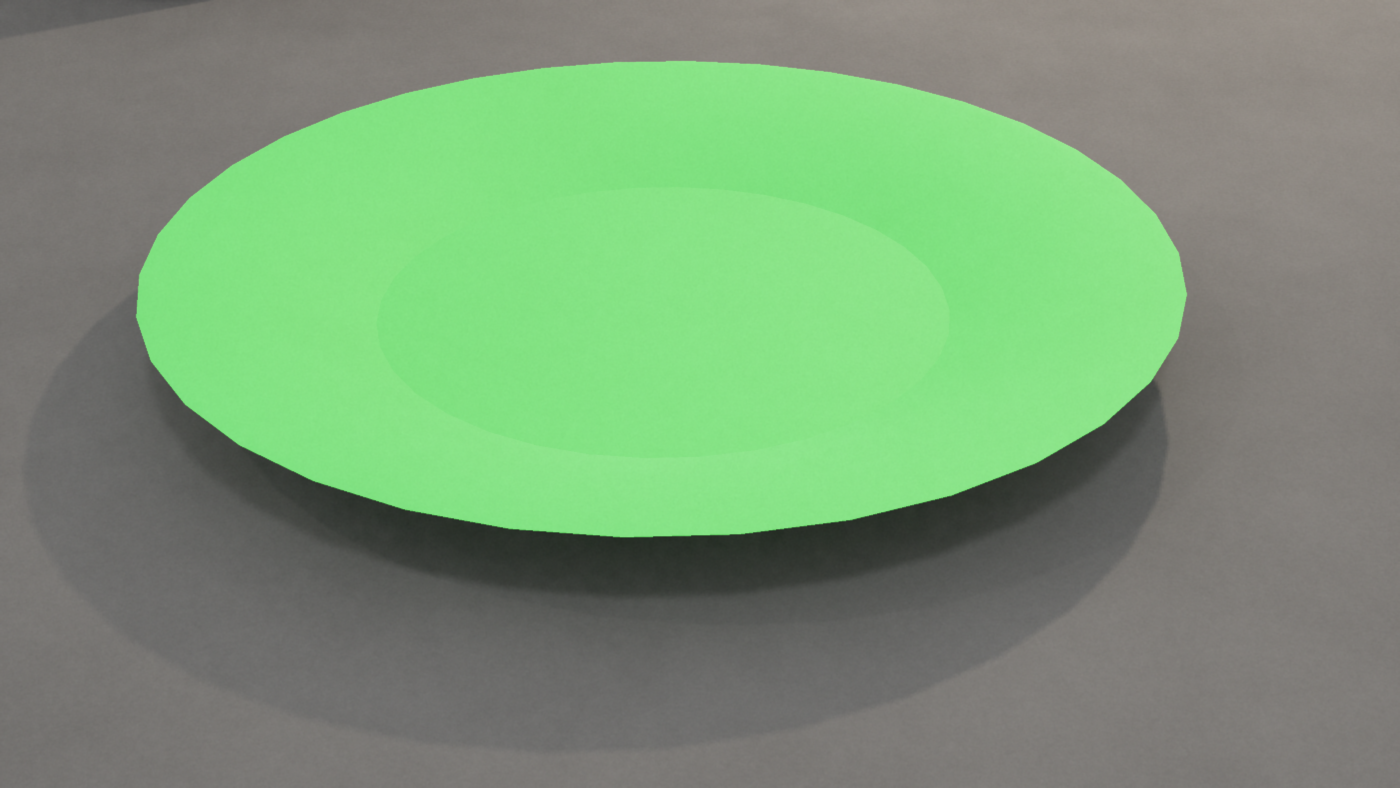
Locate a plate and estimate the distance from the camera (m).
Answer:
[661, 299], 0.349 m

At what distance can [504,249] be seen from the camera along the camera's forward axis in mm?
367

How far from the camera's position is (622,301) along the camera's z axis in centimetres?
34.8

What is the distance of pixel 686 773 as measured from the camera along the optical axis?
0.802ft

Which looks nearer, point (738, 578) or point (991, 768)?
point (991, 768)

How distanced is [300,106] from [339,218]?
8.7cm

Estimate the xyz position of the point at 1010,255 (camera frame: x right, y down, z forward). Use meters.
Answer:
(0.058, -0.026, 0.352)

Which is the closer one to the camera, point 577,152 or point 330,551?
point 330,551

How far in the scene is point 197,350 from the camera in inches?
12.19

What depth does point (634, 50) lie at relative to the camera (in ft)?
1.55

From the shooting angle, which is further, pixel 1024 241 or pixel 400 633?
pixel 1024 241

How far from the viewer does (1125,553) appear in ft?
0.94

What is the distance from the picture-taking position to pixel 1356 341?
0.34 meters

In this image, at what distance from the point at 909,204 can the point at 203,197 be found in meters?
0.14

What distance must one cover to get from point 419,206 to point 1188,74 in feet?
0.65

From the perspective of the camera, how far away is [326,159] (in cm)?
37.9

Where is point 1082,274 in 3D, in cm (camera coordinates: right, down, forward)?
(6.8, -2.1, 33.8)

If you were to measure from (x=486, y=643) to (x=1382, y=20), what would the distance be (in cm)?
33.2
